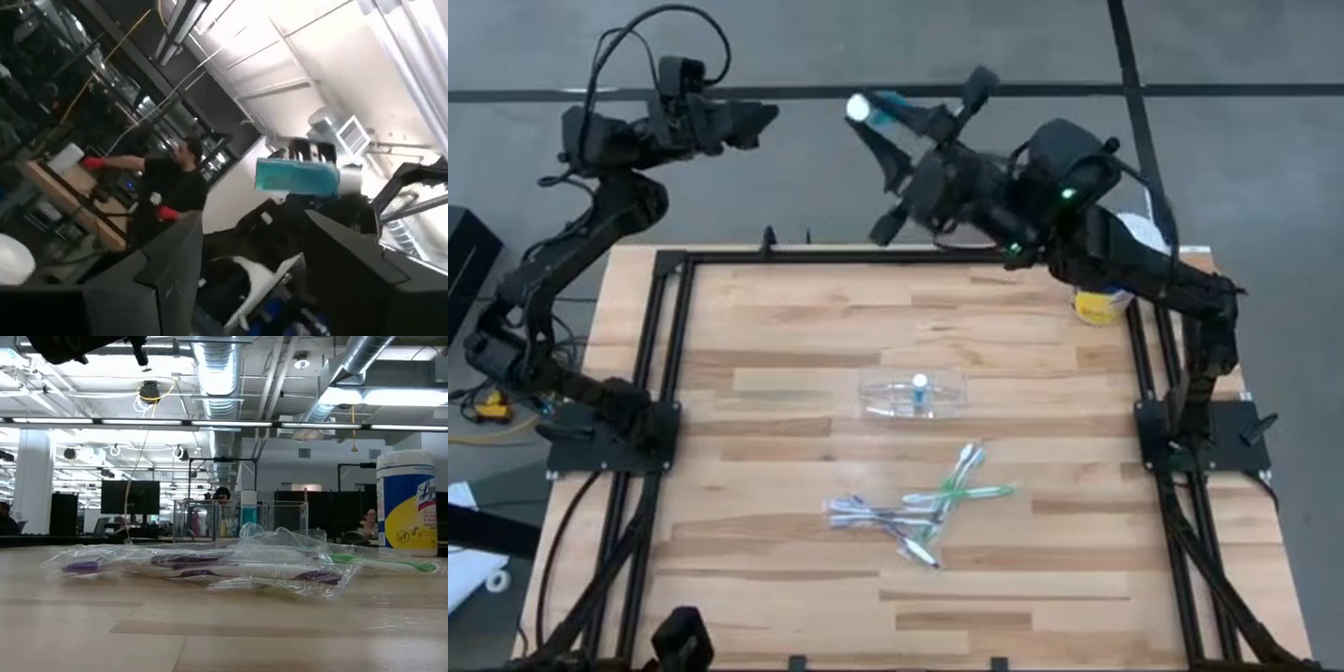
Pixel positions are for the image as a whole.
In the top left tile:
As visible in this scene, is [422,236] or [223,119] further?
[223,119]

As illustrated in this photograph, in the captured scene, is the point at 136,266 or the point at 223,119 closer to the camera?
the point at 136,266

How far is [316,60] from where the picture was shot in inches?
116.22

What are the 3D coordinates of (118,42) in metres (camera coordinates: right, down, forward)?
(-1.515, -1.812, 4.378)

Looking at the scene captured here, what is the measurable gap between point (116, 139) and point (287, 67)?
249.5cm

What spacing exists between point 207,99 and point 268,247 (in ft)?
15.91

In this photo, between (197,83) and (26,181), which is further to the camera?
(197,83)

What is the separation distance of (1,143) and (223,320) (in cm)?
346.8

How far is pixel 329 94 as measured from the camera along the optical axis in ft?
10.66

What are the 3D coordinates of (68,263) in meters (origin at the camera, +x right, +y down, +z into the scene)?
(-1.299, 0.800, 2.519)

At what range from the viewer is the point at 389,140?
3.00 meters

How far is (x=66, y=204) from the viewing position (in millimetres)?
1722

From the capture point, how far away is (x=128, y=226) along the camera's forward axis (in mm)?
2085

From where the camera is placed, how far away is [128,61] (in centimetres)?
449.0

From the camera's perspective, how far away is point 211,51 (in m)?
4.45

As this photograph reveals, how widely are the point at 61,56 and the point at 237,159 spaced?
119.94 inches

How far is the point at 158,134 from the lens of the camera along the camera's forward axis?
4720 mm
